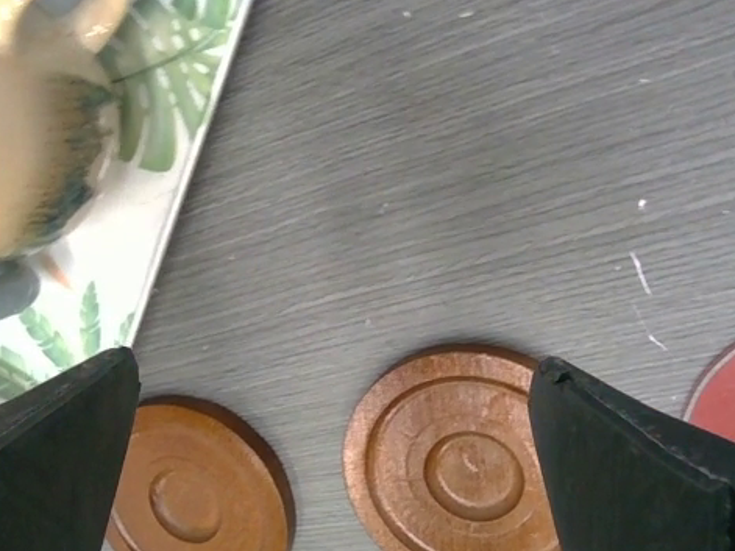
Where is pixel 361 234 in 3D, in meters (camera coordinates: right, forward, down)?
(-0.003, 0.273, -0.016)

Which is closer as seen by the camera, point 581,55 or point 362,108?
point 581,55

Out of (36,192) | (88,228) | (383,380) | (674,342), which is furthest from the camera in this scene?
(88,228)

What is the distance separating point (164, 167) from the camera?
0.287 metres

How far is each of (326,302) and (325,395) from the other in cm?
4.3

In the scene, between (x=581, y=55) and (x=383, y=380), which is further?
(x=383, y=380)

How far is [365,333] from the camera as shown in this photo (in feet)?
0.925

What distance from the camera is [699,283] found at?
0.240 meters

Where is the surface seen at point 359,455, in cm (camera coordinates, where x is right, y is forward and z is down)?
(-0.3, 28.5, 7.6)

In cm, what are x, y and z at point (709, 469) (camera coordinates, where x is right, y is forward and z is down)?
(4.3, 8.5, 2.4)

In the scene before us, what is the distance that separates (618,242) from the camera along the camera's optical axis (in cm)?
24.5

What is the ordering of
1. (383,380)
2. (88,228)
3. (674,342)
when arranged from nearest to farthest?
(674,342)
(383,380)
(88,228)

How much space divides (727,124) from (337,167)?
13.8 centimetres

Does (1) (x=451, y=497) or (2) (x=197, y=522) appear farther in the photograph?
(2) (x=197, y=522)

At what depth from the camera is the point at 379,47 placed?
25.3 cm

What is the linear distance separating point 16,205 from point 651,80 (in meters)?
0.217

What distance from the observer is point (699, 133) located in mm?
229

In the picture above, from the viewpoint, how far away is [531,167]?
0.247m

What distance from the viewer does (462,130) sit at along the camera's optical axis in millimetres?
252

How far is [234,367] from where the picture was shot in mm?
305

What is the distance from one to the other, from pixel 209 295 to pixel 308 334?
0.049 m

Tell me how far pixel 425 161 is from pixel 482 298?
0.188 feet

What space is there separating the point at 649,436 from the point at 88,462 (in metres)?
0.095
